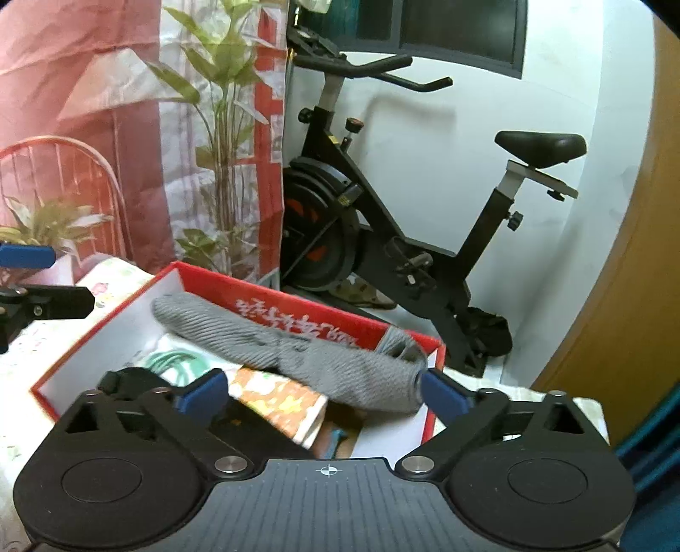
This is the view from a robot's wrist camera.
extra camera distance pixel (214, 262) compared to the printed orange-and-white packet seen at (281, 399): 60.7 centimeters
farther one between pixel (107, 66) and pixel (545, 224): pixel (545, 224)
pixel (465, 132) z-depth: 90.1 centimeters
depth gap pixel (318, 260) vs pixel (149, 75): 69.7 centimeters
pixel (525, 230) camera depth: 93.8 centimeters
